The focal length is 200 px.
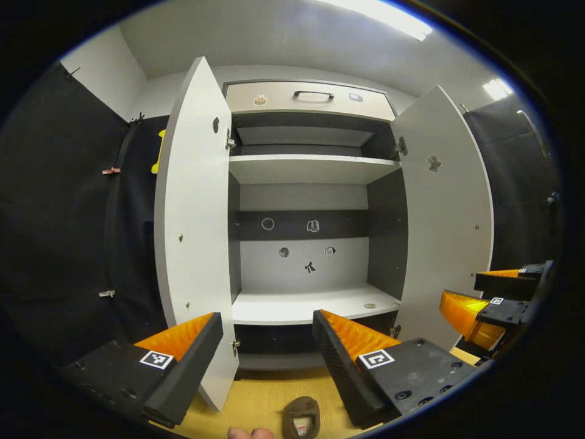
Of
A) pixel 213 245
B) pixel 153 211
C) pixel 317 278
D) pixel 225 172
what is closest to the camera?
pixel 213 245

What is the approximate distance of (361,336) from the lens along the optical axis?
95 millimetres

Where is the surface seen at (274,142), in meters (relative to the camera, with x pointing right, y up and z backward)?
(-0.064, 0.346, -0.720)

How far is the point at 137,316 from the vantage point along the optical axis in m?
0.692

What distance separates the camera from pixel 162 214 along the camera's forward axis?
0.566ft

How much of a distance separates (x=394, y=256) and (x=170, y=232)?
585 mm

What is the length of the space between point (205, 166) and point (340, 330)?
0.325 meters

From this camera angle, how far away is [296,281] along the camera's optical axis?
705mm

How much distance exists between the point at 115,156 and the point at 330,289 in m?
1.358

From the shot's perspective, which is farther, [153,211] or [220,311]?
[153,211]

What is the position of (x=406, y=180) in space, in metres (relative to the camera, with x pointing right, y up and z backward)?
(0.322, 0.123, -0.469)

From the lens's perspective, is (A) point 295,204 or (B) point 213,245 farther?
(A) point 295,204

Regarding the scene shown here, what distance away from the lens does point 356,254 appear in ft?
2.408

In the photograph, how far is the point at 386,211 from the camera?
59.8cm

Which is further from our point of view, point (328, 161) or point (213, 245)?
point (328, 161)

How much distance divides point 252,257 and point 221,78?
1473 mm

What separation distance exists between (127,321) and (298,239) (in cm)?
108.2

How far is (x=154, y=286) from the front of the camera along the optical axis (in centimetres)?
79.6

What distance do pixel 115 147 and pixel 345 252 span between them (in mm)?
1372

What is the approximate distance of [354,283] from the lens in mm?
703

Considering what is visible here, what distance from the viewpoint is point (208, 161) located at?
0.312m

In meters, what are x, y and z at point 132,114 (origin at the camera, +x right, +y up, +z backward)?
(-1.105, 0.881, -0.831)

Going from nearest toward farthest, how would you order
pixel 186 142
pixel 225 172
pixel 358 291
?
1. pixel 186 142
2. pixel 225 172
3. pixel 358 291
